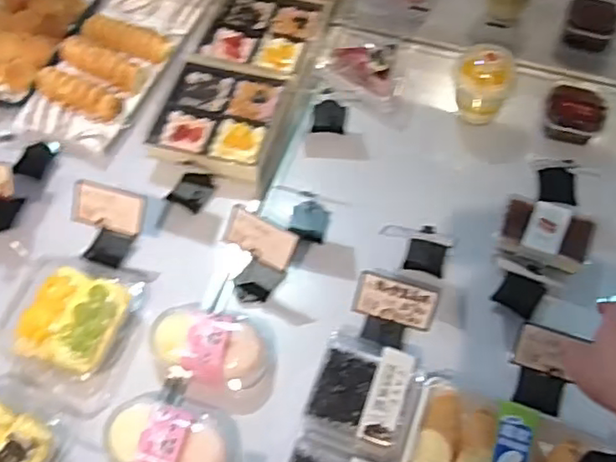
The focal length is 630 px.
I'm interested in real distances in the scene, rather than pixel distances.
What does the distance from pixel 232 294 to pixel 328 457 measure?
23.9 centimetres

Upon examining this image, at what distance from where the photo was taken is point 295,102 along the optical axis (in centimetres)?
94.5

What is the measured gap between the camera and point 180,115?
36.05 inches

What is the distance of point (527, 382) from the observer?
719 mm

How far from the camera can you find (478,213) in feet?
2.761

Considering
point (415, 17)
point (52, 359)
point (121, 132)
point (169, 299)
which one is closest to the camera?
point (52, 359)

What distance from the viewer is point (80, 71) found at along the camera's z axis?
0.948 metres

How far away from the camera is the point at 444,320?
801 mm

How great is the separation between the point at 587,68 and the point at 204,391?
29.97 inches

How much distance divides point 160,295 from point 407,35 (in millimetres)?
586

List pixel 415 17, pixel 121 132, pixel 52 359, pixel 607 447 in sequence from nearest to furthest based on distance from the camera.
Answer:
pixel 607 447, pixel 52 359, pixel 121 132, pixel 415 17

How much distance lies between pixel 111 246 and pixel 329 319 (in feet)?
1.000

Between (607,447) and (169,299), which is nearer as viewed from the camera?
(607,447)

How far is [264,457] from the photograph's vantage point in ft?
2.298

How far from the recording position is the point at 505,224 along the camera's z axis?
0.789m

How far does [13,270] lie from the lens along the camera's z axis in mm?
830

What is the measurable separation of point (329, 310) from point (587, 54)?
0.591m

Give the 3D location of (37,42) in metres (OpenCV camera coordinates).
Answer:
(-0.431, -0.301, 0.998)

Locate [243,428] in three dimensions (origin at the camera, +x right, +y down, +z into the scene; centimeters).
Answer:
(-7.4, 22.6, 71.8)

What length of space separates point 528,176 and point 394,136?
0.665 ft

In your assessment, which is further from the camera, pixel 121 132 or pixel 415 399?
pixel 121 132

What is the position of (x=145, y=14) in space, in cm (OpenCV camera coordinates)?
(-27.3, -36.3, 105.1)
